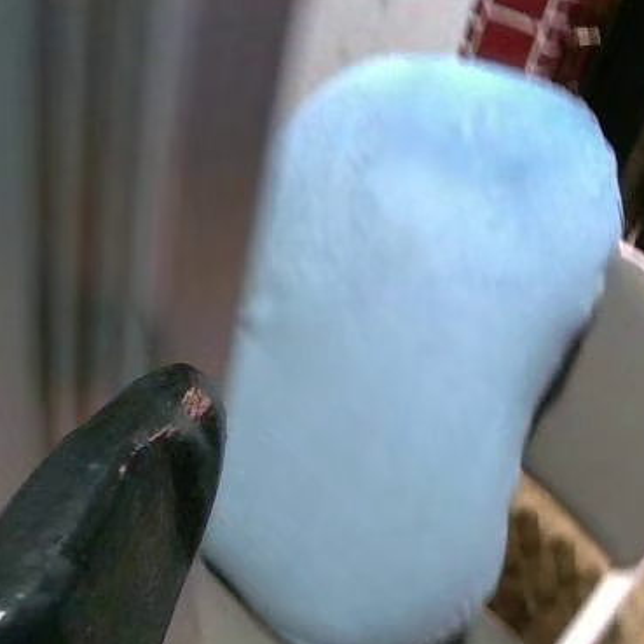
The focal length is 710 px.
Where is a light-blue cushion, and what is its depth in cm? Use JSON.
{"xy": [419, 341], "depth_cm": 50.9}
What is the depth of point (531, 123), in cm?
49.7
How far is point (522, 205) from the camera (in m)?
0.49
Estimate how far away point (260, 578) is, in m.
0.56
